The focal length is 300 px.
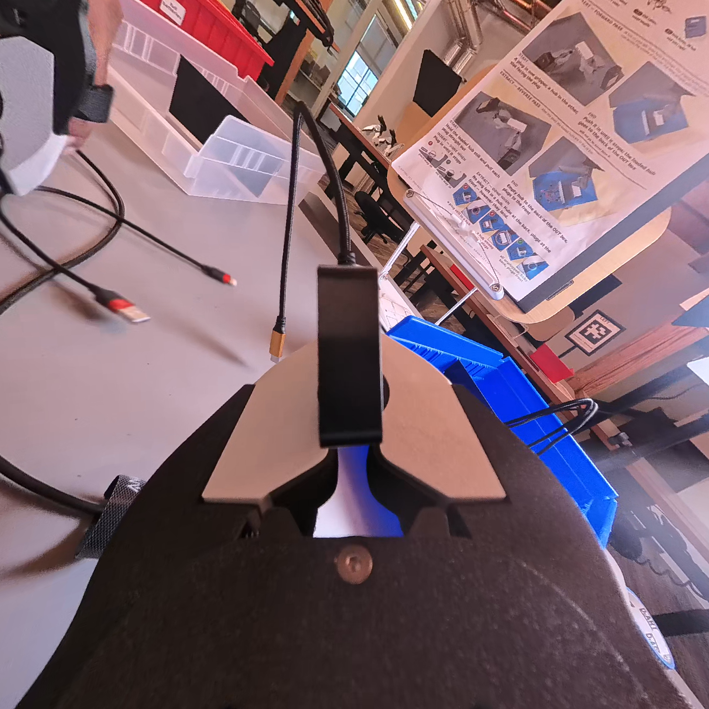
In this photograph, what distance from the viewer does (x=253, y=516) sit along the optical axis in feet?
0.201

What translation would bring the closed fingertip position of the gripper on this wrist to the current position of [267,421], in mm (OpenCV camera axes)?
(-23, 27, -62)

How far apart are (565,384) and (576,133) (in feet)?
5.965

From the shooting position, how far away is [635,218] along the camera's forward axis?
0.379m

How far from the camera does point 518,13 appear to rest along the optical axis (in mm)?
3501

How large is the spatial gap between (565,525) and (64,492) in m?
0.187

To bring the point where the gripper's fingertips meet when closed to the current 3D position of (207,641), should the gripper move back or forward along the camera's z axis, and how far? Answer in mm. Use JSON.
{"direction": "back", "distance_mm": 103}

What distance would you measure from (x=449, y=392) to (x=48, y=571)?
167 millimetres

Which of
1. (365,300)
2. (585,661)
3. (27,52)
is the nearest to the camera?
(585,661)

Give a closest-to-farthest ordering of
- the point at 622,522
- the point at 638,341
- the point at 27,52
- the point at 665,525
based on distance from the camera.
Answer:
the point at 27,52 → the point at 665,525 → the point at 622,522 → the point at 638,341

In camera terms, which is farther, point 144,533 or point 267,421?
point 267,421

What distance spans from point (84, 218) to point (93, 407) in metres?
0.169

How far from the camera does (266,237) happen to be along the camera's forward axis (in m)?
0.413

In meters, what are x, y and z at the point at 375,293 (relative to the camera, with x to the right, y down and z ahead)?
(0.005, -0.013, 0.065)

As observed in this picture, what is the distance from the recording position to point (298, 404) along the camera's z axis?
0.287 feet

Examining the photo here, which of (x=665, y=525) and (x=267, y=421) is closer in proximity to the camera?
(x=267, y=421)

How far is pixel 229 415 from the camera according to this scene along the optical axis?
8.3 centimetres

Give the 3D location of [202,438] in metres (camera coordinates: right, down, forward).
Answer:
(-0.039, 0.022, 0.077)

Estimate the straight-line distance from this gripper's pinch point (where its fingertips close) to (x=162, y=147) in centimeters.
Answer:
34.4

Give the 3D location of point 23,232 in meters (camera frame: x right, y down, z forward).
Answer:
(-0.215, -0.079, 0.193)

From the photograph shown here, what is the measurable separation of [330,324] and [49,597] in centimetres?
15.5

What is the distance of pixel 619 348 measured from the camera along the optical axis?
2120 mm

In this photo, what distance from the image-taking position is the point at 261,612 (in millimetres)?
44

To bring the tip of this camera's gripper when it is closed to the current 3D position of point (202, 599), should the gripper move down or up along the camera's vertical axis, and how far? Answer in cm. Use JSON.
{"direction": "down", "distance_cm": 4.6}

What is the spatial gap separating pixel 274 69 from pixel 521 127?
3.739 metres

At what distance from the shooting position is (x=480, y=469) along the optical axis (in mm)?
69

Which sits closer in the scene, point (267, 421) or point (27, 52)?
point (267, 421)
